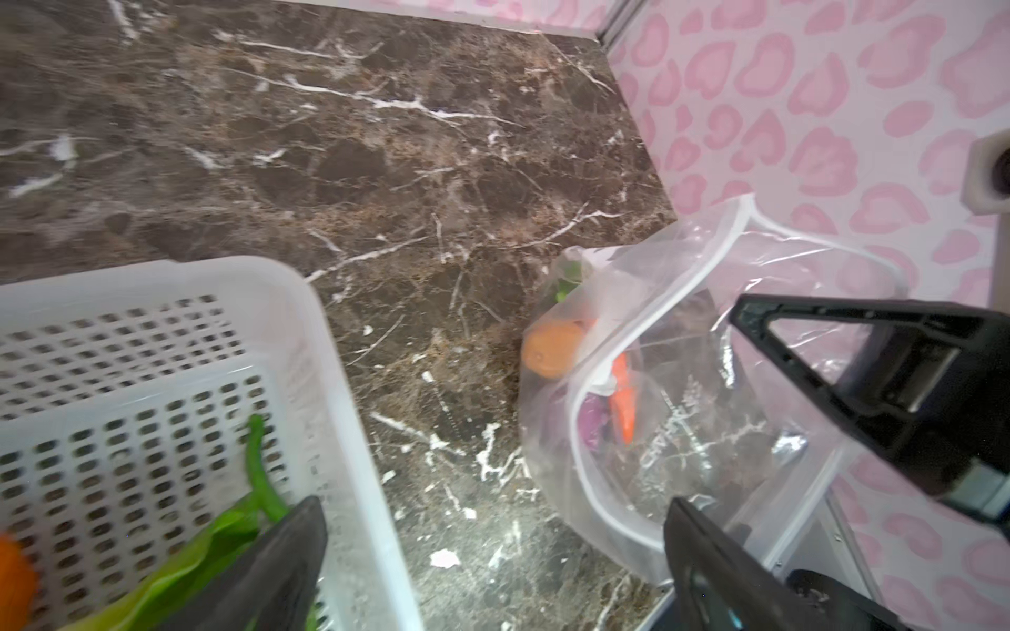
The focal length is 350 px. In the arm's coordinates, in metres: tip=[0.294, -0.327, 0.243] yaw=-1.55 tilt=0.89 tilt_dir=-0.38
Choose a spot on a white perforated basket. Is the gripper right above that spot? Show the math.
White perforated basket: pixel (305, 338)
Going straight down, the gripper lands at: (364, 470)
Gap right in the picture ≈ -0.055 m
Gap up in the picture ≈ 0.075 m
Picture right, in the arm's axes = (cos(yaw), sin(yaw)) = (cos(-1.55), sin(-1.55)) = (0.021, -1.000)
Picture up, in the arm's axes = (-sin(yaw), cos(yaw)) = (1.000, 0.021)
Move = gap right × picture right + gap up × picture up = -0.055 × (0.021, -1.000) + 0.075 × (1.000, 0.021) = (0.074, 0.057) m
Goal = tip + move = (0.294, -0.327) + (0.074, 0.057) = (0.368, -0.270) m
Distance to move = √(0.074² + 0.057²) = 0.093 m
Lined up (within 0.02 m)? 0.093 ≥ 0.02, so no
